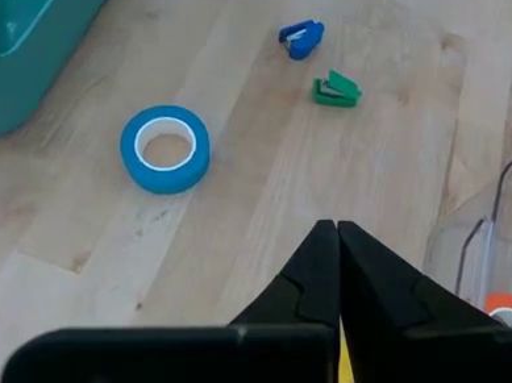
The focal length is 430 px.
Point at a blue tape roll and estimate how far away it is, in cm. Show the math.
Position in the image: (163, 119)
Opposite edges: (155, 106), (176, 192)
Size in the image = sqrt((176 - 155)^2 + (192 - 106)^2) = 89 px
Real size: about 6.5 cm
Distance = focal length * real size / size in the image = 430 * 6.5 / 89 = 31.4 cm
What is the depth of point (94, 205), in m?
0.302
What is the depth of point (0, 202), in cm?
29.2
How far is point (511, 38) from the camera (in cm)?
43.7
